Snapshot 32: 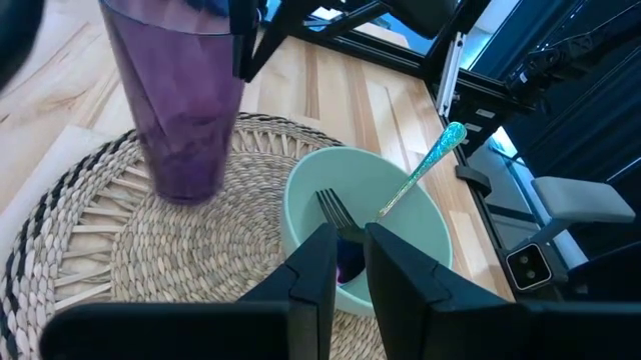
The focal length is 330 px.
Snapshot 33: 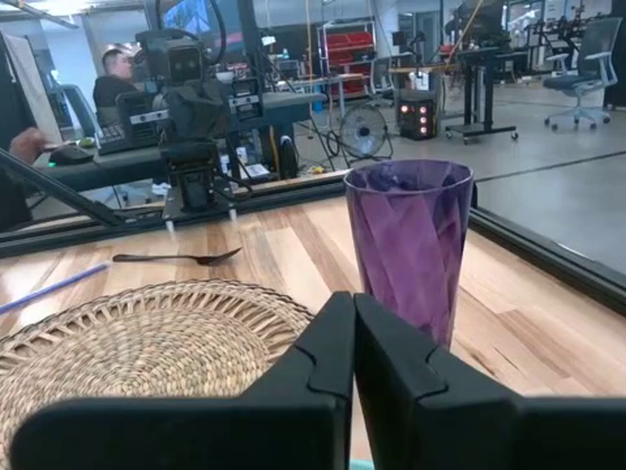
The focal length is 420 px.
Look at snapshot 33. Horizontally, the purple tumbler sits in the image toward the right.
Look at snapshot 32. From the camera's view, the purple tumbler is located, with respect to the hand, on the left.
